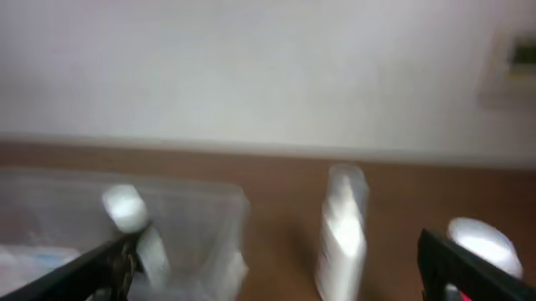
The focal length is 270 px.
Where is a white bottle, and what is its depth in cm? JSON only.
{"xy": [341, 258], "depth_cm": 23.9}
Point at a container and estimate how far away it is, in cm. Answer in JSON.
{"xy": [54, 218], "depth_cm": 35.6}
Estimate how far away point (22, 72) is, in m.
0.664
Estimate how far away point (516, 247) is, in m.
0.365
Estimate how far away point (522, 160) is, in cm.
58.1
